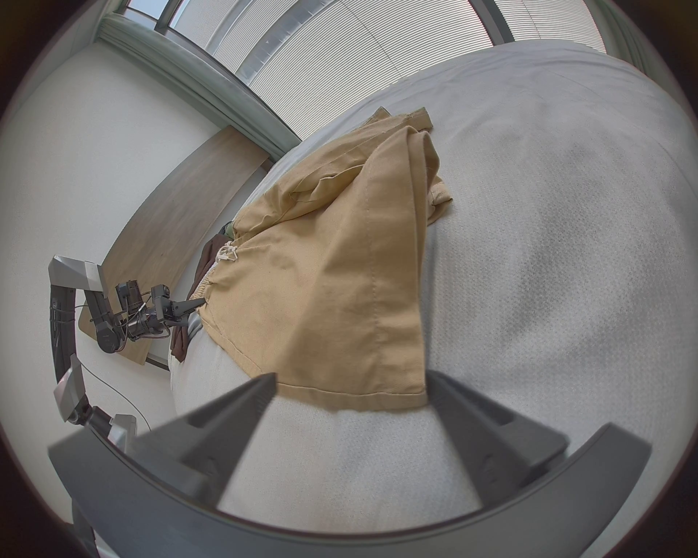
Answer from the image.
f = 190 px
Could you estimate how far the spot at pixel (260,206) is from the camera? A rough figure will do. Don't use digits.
twenty-nine centimetres
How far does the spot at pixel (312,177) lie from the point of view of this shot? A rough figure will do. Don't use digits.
nineteen centimetres
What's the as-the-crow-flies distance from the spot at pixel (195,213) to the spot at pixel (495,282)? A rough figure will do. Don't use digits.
one hundred twenty-one centimetres
